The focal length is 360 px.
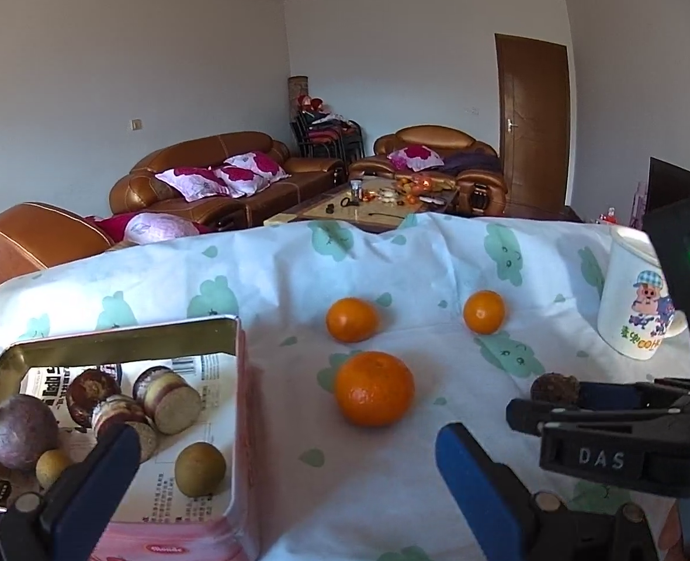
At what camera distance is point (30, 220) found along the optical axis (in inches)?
34.25

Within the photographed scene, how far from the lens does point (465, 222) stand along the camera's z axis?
0.346 meters

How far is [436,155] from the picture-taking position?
3.417 meters

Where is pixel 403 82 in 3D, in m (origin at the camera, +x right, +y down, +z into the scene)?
(0.782, -2.385, 3.817)

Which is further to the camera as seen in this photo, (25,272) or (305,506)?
(25,272)

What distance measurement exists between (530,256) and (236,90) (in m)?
3.776

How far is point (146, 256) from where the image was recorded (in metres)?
0.295

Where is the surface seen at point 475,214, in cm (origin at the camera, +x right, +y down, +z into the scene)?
(122.7, -62.7, 314.7)

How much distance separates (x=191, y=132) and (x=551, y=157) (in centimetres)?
394.3

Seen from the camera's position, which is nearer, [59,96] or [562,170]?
[59,96]

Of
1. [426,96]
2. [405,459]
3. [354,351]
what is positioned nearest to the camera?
[405,459]

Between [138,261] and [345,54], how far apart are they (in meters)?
4.558

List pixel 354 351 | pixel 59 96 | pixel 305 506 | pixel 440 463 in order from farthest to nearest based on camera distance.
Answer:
pixel 59 96
pixel 354 351
pixel 305 506
pixel 440 463

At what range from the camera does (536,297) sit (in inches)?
12.65

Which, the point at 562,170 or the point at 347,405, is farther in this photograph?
the point at 562,170

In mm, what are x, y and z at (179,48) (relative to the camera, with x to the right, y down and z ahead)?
(-1362, -2175, 2487)

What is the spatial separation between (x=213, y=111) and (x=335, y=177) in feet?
4.523

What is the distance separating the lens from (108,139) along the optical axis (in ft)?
6.809

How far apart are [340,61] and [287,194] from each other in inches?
98.97

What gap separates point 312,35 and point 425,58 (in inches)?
57.21

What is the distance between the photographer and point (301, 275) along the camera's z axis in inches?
11.88

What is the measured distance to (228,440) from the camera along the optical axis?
0.600 ft

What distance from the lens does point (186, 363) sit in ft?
0.763
